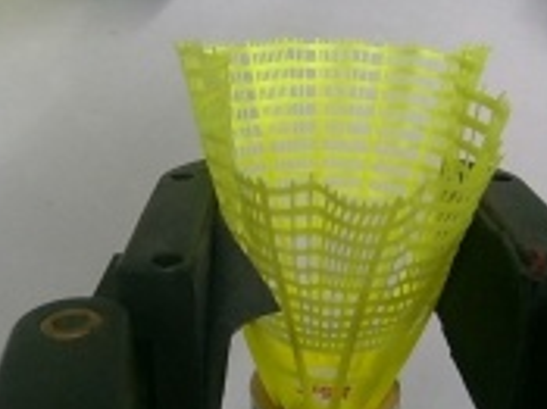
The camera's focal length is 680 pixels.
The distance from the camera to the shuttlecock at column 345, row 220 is 90 mm.
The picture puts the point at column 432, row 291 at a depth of 98 mm.
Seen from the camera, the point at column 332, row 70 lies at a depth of 110 mm.
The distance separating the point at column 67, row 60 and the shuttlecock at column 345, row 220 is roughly 124 mm.
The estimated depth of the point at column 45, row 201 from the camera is 184 mm.
